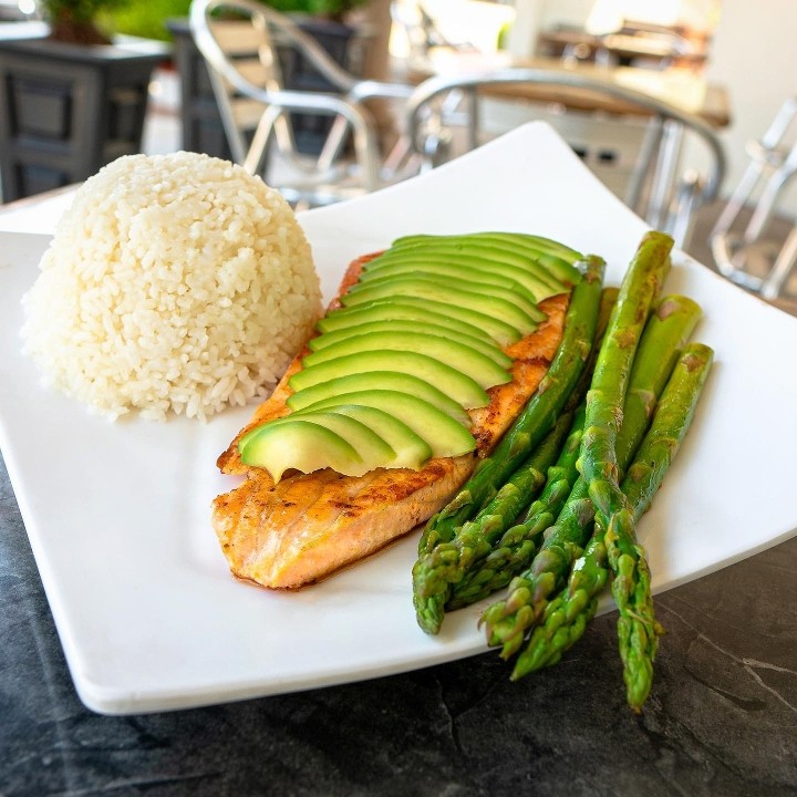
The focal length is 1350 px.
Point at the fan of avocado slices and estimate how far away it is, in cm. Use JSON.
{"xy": [411, 352], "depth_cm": 47.1}
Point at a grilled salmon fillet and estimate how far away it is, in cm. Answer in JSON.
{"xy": [359, 504], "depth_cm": 41.8}
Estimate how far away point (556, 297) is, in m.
0.545
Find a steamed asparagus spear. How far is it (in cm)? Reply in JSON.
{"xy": [580, 505], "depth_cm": 40.7}
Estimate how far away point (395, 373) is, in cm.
45.6
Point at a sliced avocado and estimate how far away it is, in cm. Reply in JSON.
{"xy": [420, 345], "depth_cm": 47.9}
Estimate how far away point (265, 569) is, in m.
0.398
